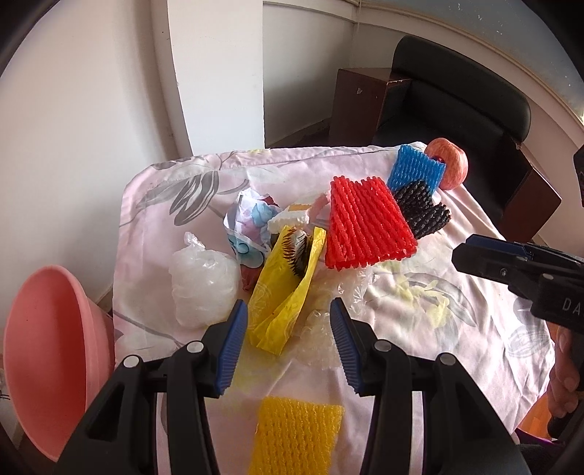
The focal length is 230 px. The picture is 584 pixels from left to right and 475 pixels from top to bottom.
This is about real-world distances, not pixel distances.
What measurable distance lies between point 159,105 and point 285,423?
0.68 m

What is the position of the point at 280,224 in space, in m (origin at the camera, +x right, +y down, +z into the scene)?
(-0.008, -0.019, 0.182)

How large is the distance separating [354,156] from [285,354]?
268 millimetres

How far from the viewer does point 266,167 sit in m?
0.27

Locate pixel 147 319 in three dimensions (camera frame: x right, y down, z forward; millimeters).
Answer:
(-125, 61, 160)

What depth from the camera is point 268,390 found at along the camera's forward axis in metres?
0.14

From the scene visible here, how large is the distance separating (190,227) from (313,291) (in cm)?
15.2

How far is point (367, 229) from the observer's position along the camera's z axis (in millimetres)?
161

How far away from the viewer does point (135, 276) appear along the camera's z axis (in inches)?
7.13

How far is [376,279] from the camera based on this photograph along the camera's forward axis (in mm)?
199

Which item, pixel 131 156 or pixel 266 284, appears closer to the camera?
pixel 266 284

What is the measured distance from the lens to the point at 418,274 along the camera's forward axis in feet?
0.67

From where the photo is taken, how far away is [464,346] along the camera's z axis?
15.6 cm

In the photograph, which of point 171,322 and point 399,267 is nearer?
point 171,322

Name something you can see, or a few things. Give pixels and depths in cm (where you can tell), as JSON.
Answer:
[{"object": "dark chair", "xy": [464, 87]}, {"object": "yellow plastic bag", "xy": [288, 288], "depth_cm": 14.8}, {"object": "white plastic bag", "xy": [203, 281], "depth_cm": 13.8}, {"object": "yellow foam net", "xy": [298, 434]}, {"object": "blue foam net", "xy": [414, 171]}, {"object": "pink basin", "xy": [47, 358]}]

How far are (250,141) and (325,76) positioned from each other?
864 millimetres

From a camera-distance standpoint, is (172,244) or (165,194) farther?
(165,194)

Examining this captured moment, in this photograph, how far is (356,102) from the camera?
62.7cm
